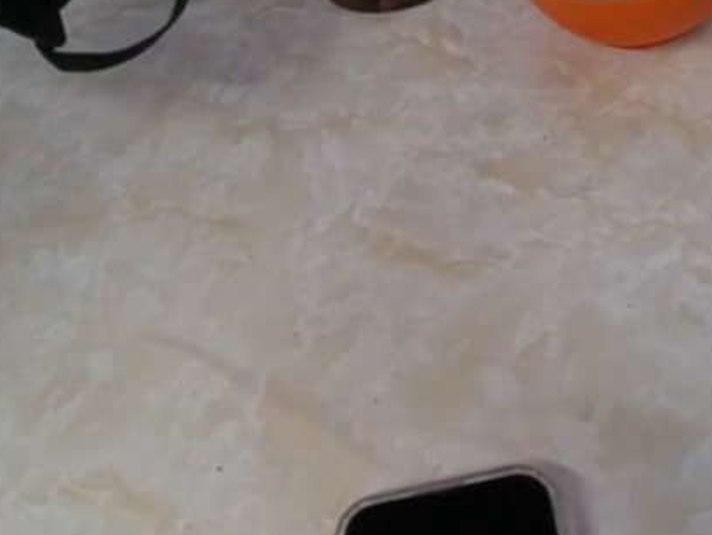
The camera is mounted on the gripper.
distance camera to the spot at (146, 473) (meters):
0.337
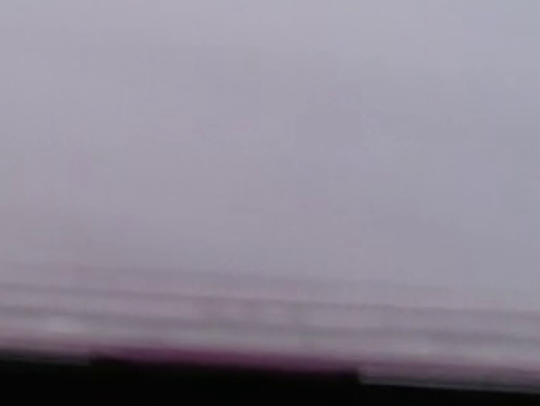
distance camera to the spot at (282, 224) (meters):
0.302
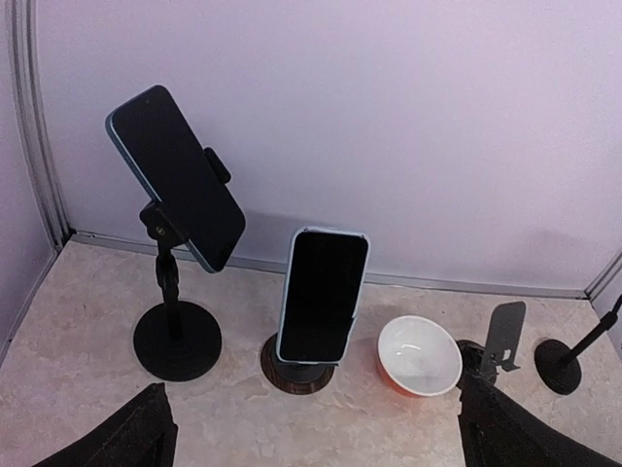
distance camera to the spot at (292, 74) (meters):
0.366
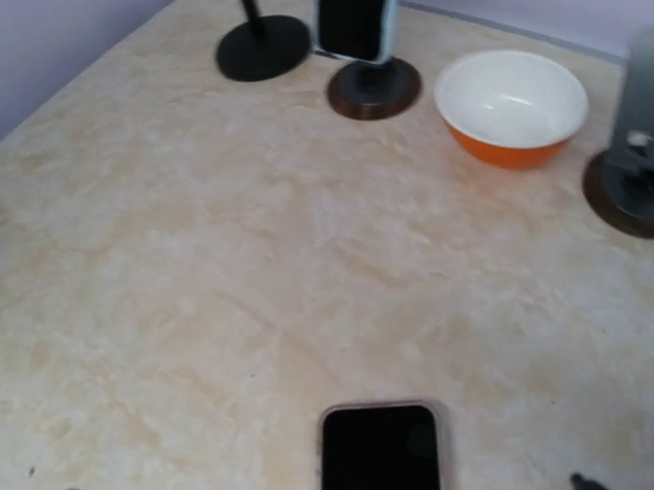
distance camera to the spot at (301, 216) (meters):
0.426
